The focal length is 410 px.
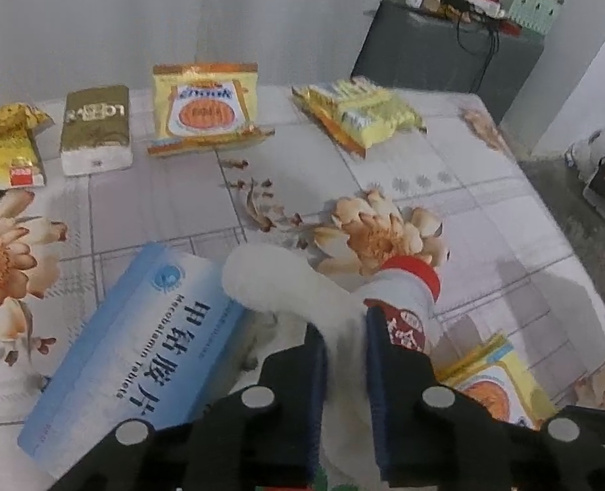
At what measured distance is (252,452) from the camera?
70 millimetres

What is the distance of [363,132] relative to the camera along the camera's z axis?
32.0 centimetres

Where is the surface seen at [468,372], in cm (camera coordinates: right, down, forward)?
(8.7, 6.9, 19.6)

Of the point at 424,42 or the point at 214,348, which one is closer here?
the point at 214,348

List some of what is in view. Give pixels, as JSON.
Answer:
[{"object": "crumpled white tissue", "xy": [274, 284]}]

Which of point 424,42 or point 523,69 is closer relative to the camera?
point 424,42

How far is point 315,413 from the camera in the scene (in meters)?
0.081

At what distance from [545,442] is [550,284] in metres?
0.282

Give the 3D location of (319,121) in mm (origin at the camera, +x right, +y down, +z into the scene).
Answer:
(15, -112, 355)

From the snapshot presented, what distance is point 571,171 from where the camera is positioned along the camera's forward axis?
52.33 inches

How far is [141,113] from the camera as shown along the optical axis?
317 mm

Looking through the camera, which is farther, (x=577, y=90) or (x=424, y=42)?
(x=577, y=90)

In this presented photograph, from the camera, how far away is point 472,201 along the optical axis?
33.5cm

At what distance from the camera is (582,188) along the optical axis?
1281mm

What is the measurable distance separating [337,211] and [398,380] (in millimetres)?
217

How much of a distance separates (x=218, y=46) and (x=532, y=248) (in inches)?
33.37

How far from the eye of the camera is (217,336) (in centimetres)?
18.1

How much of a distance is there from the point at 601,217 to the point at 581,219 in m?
0.151
